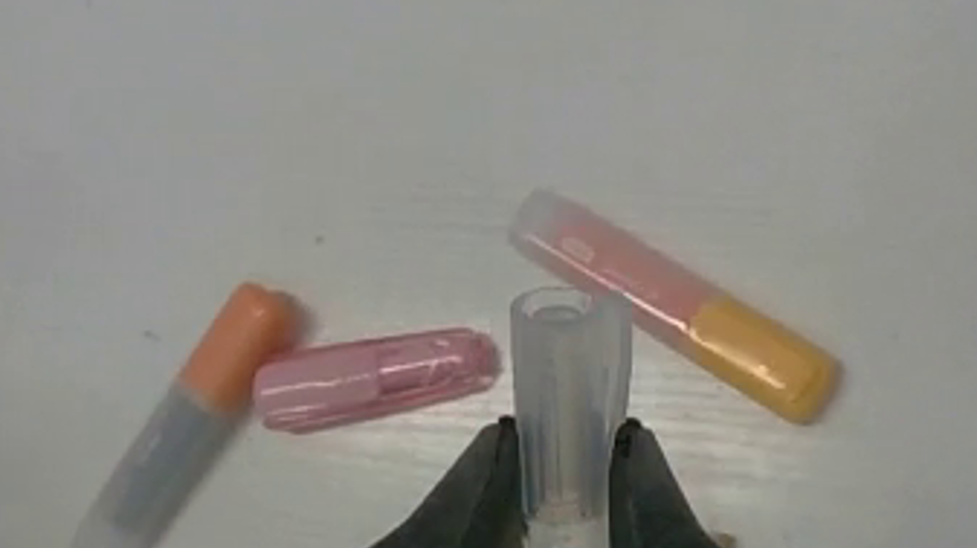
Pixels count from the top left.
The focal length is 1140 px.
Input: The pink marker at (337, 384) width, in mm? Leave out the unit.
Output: 26
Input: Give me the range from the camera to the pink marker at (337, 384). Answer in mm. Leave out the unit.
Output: 387
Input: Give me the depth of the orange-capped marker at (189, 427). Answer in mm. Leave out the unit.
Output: 401
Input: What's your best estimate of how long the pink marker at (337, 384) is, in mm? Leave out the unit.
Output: 87
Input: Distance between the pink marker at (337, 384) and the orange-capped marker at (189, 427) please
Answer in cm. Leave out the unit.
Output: 6.0
